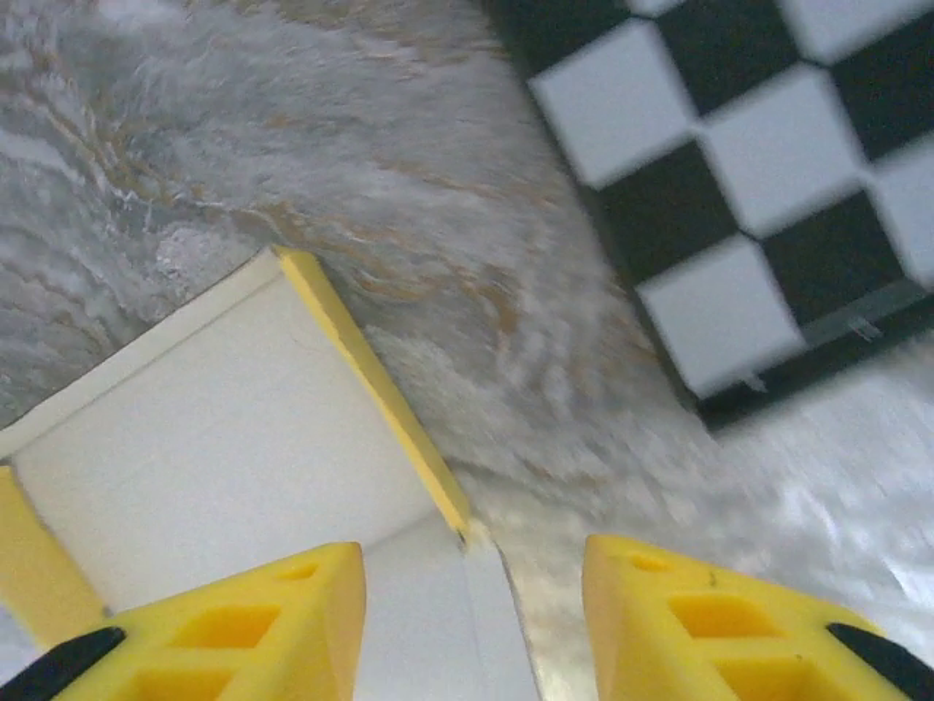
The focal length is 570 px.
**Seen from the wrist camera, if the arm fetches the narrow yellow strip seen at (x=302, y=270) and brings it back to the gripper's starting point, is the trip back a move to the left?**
no

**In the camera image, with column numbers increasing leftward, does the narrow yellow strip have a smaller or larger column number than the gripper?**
larger

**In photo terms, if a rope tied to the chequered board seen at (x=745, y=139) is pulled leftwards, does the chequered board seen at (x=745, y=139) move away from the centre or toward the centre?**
toward the centre

